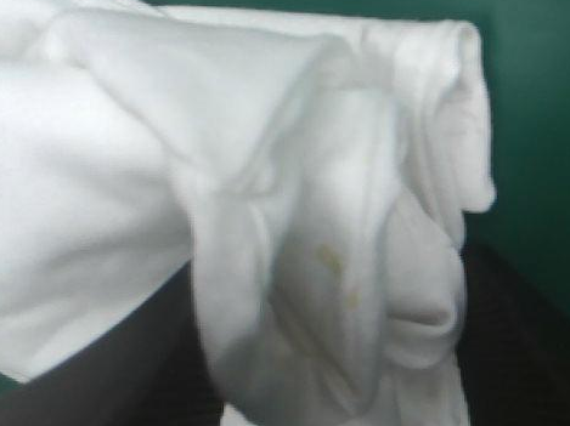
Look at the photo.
Q: whats the distance to the T-shirt at pixel x=319, y=168 from the gripper fingers
A: About 3.3 cm
